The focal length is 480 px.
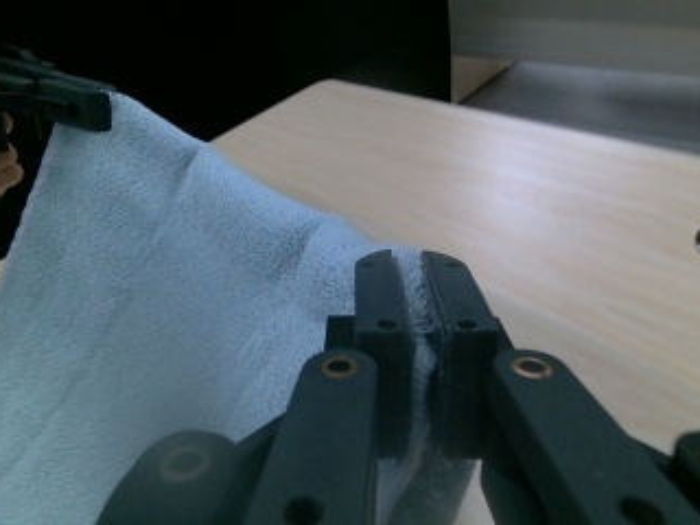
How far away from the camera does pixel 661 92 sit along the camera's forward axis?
139.2 centimetres

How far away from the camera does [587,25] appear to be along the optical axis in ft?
4.30

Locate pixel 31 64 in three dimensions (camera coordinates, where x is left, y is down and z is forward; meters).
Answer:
(0.204, -0.127, 0.309)

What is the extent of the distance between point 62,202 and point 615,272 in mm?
337

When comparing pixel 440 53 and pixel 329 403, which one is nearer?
pixel 329 403

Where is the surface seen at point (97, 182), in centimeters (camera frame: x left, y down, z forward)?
(14.1, -4.5, 26.9)

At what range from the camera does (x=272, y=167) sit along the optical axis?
0.52 meters

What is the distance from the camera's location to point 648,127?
55.60 inches

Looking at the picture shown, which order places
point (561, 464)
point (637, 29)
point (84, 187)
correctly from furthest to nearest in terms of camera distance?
point (637, 29) > point (84, 187) > point (561, 464)

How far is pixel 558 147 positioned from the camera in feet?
1.35

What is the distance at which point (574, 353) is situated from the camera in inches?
10.33

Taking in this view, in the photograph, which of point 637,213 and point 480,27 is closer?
point 637,213

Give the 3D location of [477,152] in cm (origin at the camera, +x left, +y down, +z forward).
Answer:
(-12.0, -10.3, 44.1)

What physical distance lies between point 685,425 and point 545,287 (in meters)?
0.11

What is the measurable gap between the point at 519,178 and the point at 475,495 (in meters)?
0.26

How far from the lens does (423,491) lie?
0.09 m

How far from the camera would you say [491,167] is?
0.42 metres

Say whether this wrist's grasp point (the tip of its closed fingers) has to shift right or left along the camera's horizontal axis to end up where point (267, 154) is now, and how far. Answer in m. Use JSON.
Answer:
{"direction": "left", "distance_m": 0.106}

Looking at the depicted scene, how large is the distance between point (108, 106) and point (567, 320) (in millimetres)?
292

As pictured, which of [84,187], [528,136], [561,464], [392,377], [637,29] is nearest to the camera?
[561,464]

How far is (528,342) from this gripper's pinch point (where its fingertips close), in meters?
0.19

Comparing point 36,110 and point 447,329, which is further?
point 36,110

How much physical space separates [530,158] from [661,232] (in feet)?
0.44

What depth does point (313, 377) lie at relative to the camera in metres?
0.07

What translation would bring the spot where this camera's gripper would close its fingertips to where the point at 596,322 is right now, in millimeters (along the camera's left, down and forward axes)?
(-132, 29, 161)

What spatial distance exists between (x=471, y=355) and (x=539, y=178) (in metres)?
0.35

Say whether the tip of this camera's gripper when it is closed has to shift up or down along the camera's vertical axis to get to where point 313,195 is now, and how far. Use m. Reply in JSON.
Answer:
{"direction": "up", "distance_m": 0.070}
